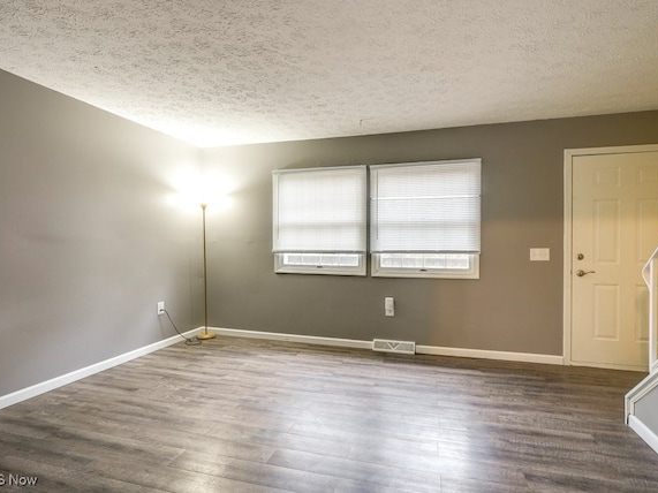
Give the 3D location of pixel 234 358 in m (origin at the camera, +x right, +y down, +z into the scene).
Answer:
(-1.01, 1.21, 3.62)

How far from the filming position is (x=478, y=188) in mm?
3480

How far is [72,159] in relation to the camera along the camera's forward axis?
3022mm

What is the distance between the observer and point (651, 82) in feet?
8.19

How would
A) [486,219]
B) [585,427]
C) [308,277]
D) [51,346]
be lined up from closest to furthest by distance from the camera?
[585,427], [51,346], [486,219], [308,277]

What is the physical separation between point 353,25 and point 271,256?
9.46 ft

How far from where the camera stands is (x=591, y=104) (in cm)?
292

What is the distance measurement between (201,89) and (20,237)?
183cm

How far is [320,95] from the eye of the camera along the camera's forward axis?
285 cm

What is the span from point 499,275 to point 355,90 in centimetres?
238

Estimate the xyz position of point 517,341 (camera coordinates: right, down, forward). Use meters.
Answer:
(2.00, 1.01, 3.43)

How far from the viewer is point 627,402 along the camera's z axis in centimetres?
220

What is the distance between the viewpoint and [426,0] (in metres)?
1.70

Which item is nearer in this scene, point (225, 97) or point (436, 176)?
point (225, 97)

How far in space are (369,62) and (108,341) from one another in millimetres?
3502

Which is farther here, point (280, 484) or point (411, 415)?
point (411, 415)

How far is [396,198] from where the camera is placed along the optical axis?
12.3 ft

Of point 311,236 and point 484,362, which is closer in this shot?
point 484,362

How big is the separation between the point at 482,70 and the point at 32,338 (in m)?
4.07

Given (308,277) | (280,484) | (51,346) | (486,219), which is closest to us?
(280,484)

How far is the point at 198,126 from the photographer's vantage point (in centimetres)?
371

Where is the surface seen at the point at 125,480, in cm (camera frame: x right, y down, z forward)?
(-108, 124, 180)

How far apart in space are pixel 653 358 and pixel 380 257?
7.93 ft
